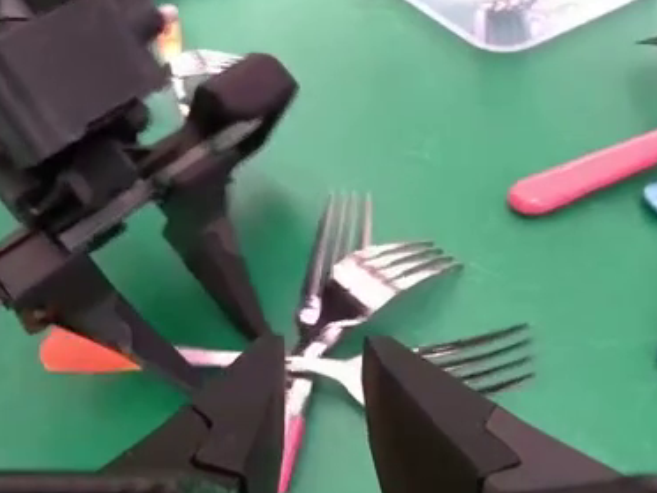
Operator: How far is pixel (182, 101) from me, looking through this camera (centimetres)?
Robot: 36 cm
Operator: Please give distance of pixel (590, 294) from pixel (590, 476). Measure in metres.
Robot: 0.19 m
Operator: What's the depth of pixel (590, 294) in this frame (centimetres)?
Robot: 23 cm
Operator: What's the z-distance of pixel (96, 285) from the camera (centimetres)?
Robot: 20 cm
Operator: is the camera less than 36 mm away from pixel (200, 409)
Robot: nope
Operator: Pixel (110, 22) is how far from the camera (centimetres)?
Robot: 16 cm
